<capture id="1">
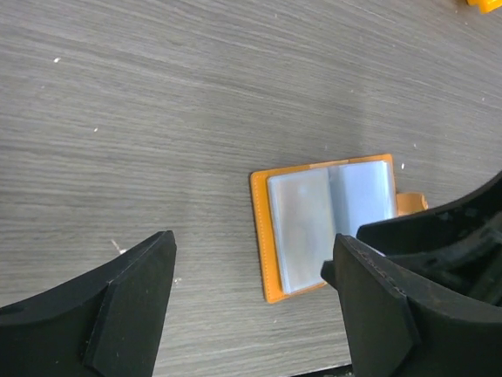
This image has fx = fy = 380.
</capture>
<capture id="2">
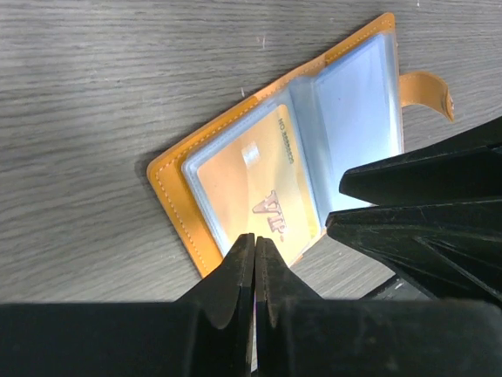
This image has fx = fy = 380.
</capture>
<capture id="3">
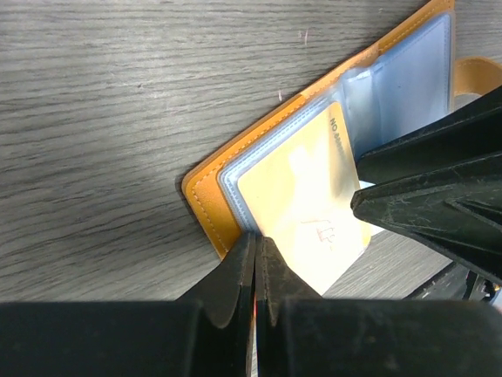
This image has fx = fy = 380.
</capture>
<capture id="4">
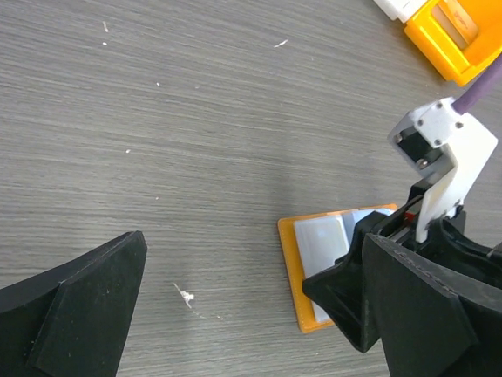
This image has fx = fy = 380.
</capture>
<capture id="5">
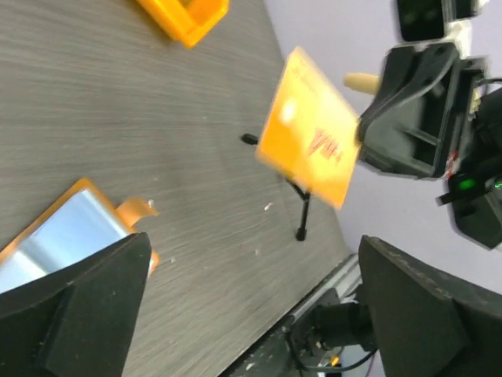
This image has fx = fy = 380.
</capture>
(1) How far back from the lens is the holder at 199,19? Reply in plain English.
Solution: The depth is 48.7 centimeters.
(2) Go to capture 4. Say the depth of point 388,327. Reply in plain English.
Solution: 11.9 centimeters.
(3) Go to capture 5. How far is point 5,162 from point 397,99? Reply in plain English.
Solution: approx 28.1 centimeters
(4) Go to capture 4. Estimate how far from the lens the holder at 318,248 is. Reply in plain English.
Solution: 35.2 centimeters, roughly.
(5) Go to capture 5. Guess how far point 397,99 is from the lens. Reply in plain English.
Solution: Maybe 25.2 centimeters.
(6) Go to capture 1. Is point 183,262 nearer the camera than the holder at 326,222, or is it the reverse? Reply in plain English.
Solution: Closer: point 183,262
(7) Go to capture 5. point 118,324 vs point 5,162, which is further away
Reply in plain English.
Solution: Point 5,162 lies farther out.
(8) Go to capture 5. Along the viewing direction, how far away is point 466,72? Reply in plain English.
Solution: 27.7 centimeters, roughly.
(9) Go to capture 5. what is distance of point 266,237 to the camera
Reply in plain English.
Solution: 54.4 centimeters.
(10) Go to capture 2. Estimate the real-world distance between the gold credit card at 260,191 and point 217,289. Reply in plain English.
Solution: Around 9.2 centimeters, point to point.
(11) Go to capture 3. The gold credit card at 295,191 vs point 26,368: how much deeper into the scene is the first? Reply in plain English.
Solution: The gap is 12.2 centimeters.
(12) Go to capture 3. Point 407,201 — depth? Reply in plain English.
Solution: Roughly 14.3 centimeters.
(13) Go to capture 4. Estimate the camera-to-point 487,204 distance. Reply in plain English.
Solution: Depth: 50.4 centimeters.
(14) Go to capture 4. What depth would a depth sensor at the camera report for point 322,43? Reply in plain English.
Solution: Somewhere near 45.6 centimeters.
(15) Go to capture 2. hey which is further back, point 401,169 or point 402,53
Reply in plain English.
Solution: Probably point 402,53.
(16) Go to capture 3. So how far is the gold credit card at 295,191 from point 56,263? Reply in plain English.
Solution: Estimated: 8.8 centimeters.
